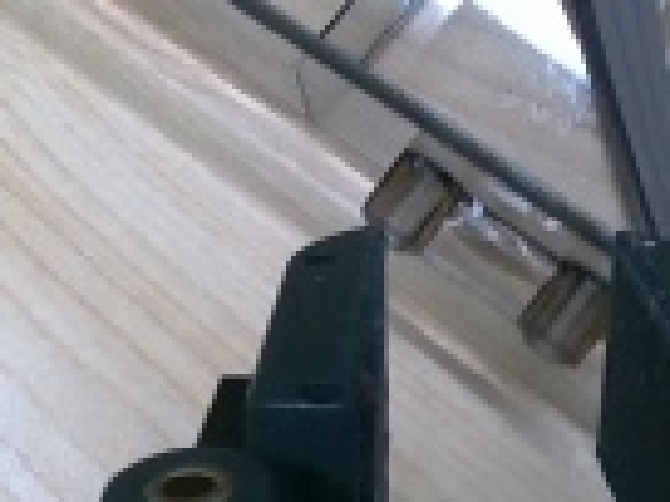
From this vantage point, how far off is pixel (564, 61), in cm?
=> 16.1 cm
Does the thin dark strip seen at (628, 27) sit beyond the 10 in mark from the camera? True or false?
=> false
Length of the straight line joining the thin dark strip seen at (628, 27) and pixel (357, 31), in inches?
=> 1.6 in
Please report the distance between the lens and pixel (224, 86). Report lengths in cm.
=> 16.6 cm
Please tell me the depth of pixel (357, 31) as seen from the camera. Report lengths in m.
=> 0.166 m
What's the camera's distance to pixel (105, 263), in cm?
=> 15.8 cm
